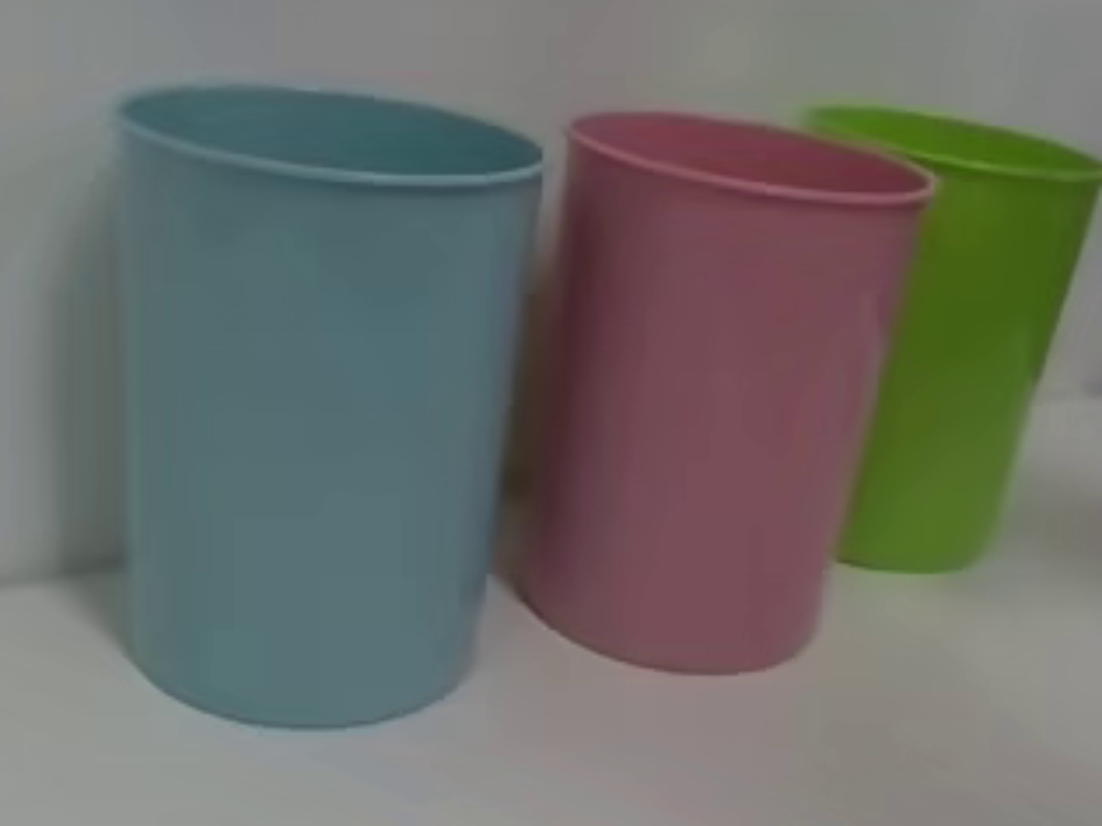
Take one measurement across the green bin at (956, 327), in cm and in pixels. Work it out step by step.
True span ≈ 23.8 cm
Edge pixels: (953, 120), (953, 572)
Apparent span = 572 - 120 = 452 px
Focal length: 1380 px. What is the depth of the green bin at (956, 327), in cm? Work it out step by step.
Distance from the camera = focal length * true span / apparent span = 1380 * 23.8 / 452 = 72.7 cm
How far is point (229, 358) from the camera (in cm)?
45.2
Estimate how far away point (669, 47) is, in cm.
66.1
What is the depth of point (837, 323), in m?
0.538
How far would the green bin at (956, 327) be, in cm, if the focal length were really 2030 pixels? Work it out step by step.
Distance from the camera = focal length * true span / apparent span = 2030 * 23.8 / 452 = 106.9 cm
